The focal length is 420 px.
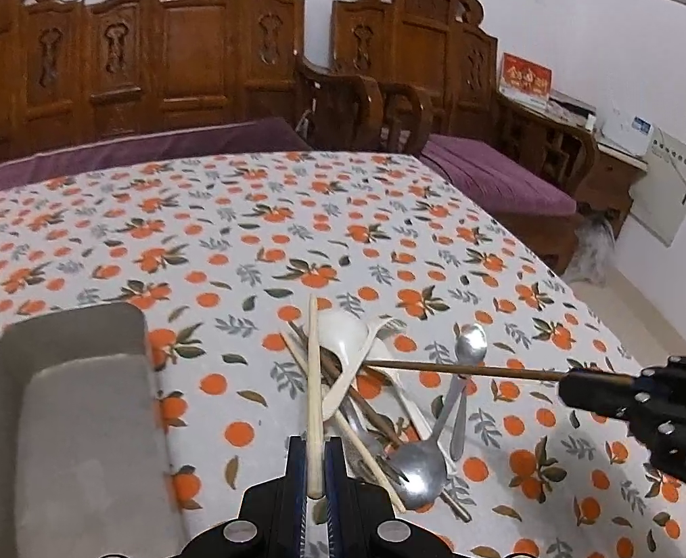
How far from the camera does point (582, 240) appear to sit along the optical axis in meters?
1.60

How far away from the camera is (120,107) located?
3.534ft

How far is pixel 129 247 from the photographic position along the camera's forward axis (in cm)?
43.2

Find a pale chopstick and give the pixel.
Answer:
(314, 401)

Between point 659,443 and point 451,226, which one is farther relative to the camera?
point 451,226

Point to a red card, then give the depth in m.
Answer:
[525, 82], 1.550 m

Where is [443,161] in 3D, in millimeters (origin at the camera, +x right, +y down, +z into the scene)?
(282, -335, 1120)

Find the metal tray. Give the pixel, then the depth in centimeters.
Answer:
(74,448), 22.5 centimeters

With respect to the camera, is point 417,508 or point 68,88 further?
point 68,88

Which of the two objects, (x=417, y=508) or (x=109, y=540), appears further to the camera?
(x=417, y=508)

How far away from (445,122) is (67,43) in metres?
1.36

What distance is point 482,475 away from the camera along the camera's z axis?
0.878ft

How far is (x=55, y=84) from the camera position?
95.8 centimetres

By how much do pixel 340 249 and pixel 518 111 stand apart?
1299mm

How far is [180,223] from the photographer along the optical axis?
0.48 metres

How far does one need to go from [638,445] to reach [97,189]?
30.14 inches

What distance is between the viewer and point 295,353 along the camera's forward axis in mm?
334

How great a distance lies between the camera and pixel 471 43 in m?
1.42

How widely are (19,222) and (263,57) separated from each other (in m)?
0.99

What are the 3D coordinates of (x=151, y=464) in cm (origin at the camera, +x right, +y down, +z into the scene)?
(-12.6, 11.9, 23.3)
